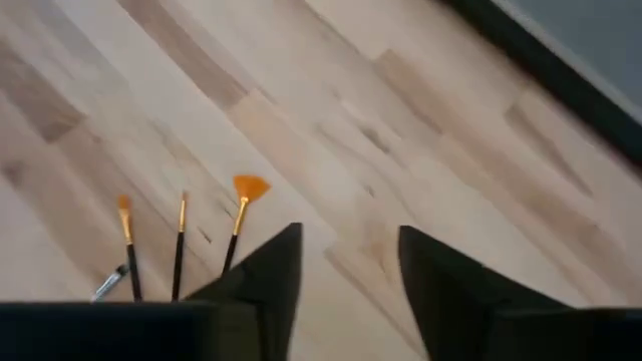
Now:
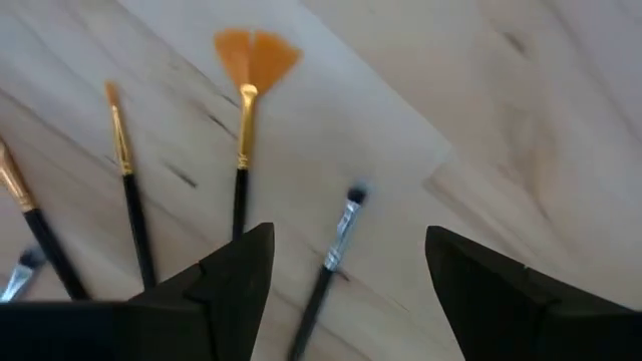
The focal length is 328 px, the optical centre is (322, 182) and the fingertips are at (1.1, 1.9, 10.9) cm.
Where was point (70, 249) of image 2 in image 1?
[140, 267]
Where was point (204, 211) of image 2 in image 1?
[211, 255]
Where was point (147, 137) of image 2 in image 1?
[194, 217]
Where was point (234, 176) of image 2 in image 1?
[230, 238]
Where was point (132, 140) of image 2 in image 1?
[187, 217]
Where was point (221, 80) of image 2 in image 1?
[233, 194]
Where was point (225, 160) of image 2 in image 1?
[227, 231]
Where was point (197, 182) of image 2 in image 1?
[211, 240]
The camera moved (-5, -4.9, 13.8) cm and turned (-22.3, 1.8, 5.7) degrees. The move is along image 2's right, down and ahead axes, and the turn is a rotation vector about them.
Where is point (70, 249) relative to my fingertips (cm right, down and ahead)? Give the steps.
Match in image 1: (140, 267)
Lens distortion: small
Corrected for the turn = (140, 267) rotated by (22.3, -1.8, -5.7) degrees = (136, 156)
Shift in y = 156 − 249 = -93 px
Pixels from centre = 156 − 182 = -26 px
Depth = (focal length × move down − pixels from centre × move ahead) ÷ shift = (328 × (-4.9) − (-26) × 13.8) ÷ (-93) = (-1607.2 − (-358.8)) ÷ (-93) = -1248.4 ÷ (-93) = 13.4 cm
Right of the camera = (x − centre x) × depth ÷ focal length = (70 − 322) × 13.4 ÷ 328 = -10.3 cm
Down from the camera = (y − centre y) × depth ÷ focal length = (249 − 182) × 13.4 ÷ 328 = 2.7 cm
From the fingertips = (right, down, depth) − fingertips = (-10.3, 2.7, 13.4) − (1.1, 1.9, 10.9) = (-11.4, 0.8, 2.5) cm
Between the fingers? no
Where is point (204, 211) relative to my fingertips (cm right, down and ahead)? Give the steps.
Match in image 1: (211, 255)
Lens distortion: small
Corrected for the turn = (211, 255) rotated by (22.3, -1.8, -5.7) degrees = (203, 137)
Shift in y = 137 − 211 = -74 px
Pixels from centre = 137 − 182 = -45 px
Depth = (focal length × move down − pixels from centre × move ahead) ÷ shift = (328 × (-4.9) − (-45) × 13.8) ÷ (-74) = (-1607.2 − (-621)) ÷ (-74) = -986.2 ÷ (-74) = 13.3 cm
Right of the camera = (x − centre x) × depth ÷ focal length = (204 − 322) × 13.3 ÷ 328 = -4.8 cm
Down from the camera = (y − centre y) × depth ÷ focal length = (211 − 182) × 13.3 ÷ 328 = 1.2 cm
From the fingertips = (right, down, depth) − fingertips = (-4.8, 1.2, 13.3) − (1.1, 1.9, 10.9) = (-5.9, -0.7, 2.4) cm
Between the fingers? no
